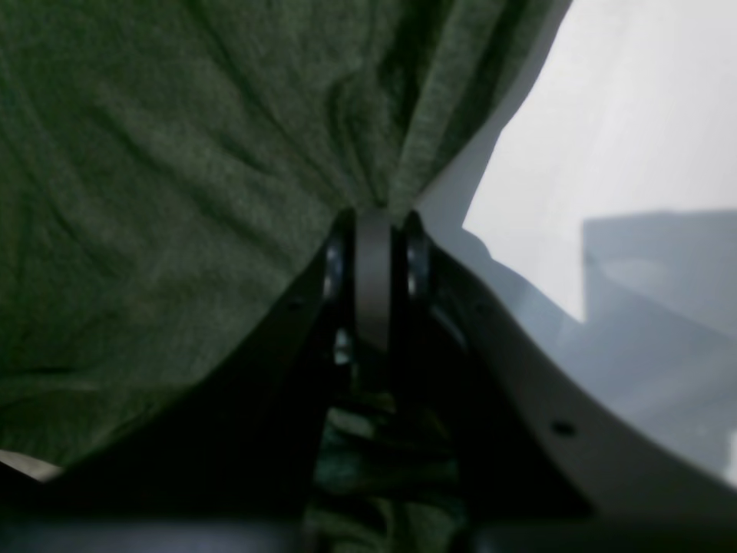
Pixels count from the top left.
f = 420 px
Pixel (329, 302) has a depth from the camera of 3 in.
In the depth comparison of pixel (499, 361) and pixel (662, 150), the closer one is pixel (499, 361).
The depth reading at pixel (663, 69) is 3 in.
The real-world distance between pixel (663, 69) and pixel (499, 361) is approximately 3 in.
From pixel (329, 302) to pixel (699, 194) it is 3 in.
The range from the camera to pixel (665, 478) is 2 in.
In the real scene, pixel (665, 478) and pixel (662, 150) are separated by 3 in, point to point.
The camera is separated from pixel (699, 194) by 3 in.
